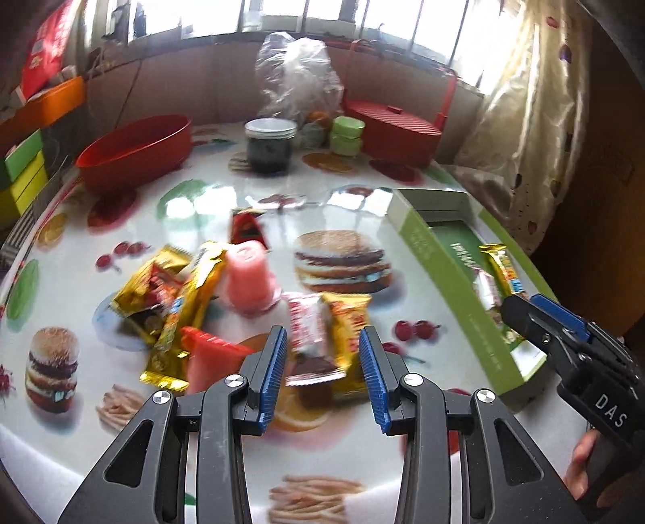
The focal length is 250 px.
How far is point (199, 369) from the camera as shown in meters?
0.123

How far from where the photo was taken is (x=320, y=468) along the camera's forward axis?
119 mm

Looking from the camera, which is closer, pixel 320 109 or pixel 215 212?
pixel 215 212

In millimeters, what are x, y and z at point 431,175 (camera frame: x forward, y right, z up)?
(417, 213, 183)

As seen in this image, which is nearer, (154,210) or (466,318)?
(466,318)

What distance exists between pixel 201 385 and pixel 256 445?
5.2cm

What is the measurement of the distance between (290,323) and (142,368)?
0.399 ft

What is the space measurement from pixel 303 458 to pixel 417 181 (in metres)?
0.416

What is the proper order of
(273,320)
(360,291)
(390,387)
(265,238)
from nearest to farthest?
(390,387), (273,320), (360,291), (265,238)

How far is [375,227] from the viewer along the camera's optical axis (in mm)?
275

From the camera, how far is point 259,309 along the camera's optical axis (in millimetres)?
185

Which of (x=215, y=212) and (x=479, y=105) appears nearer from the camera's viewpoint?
(x=215, y=212)

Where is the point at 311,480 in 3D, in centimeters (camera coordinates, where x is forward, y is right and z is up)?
(11.3, -0.5, -13.1)

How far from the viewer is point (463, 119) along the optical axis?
22.67 inches

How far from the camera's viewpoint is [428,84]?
48.6cm

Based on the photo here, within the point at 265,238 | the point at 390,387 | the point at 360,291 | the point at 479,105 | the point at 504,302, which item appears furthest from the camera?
the point at 479,105

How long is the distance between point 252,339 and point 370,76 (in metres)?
0.616

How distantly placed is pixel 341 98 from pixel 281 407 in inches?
18.43

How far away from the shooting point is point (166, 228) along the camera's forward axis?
22.6cm

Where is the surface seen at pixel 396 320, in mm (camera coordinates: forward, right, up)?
(198, 64, -42)

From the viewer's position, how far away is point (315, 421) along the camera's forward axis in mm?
140

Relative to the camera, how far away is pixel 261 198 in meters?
0.278

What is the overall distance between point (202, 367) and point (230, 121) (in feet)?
1.797
